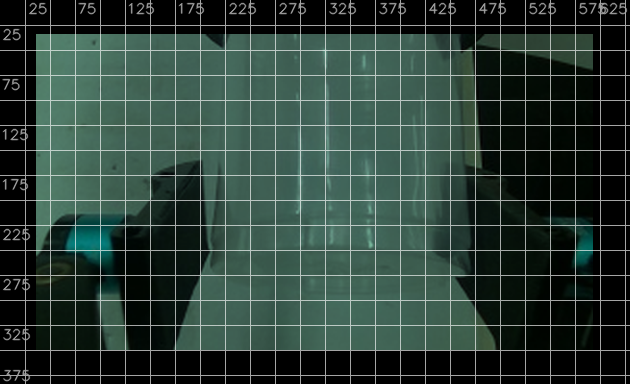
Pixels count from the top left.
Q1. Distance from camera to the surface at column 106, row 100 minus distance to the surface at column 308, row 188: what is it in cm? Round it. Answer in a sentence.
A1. From the camera, the surface at column 106, row 100 is more distant than the surface at column 308, row 188 by 13 centimeters.

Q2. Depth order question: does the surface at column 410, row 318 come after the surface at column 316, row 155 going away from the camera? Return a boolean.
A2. True

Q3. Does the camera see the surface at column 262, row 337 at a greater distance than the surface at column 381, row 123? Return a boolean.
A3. True

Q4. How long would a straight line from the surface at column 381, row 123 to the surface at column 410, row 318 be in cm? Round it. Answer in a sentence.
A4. The distance of the surface at column 381, row 123 from the surface at column 410, row 318 is about 15 centimeters.

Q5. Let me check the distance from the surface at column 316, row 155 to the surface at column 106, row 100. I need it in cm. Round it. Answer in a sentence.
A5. The straight-line distance between the surface at column 316, row 155 and the surface at column 106, row 100 is 17 centimeters.

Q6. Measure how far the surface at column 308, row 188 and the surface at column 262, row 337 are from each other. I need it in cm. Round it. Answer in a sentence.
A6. The 3D distance between the surface at column 308, row 188 and the surface at column 262, row 337 comes to 14 centimeters.

